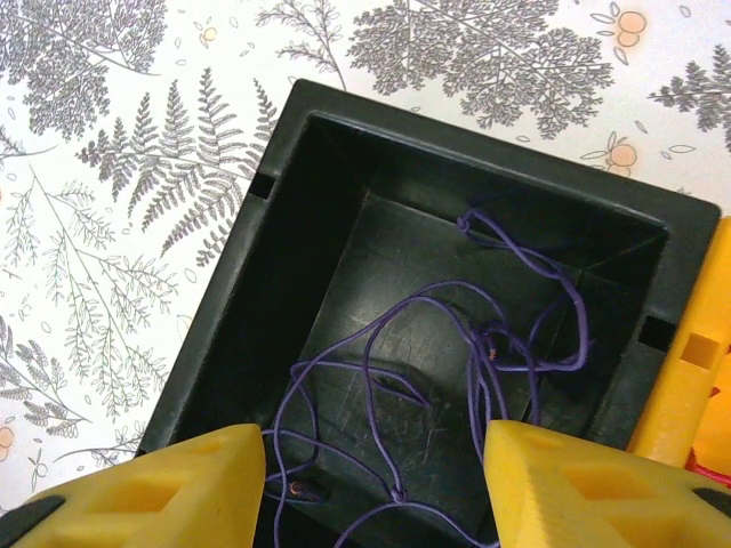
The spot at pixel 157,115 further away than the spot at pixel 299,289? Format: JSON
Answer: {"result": true}
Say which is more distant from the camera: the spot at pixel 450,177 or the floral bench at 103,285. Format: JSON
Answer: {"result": "floral bench at 103,285"}
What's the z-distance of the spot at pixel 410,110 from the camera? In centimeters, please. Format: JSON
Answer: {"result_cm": 20.8}
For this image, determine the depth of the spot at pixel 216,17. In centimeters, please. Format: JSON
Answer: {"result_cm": 23.7}
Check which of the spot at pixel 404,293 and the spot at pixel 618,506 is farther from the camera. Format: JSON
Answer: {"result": "spot at pixel 404,293"}
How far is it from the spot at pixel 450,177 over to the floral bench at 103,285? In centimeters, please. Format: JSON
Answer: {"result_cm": 19.4}
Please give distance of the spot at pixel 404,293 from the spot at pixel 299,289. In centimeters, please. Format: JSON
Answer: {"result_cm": 4.8}
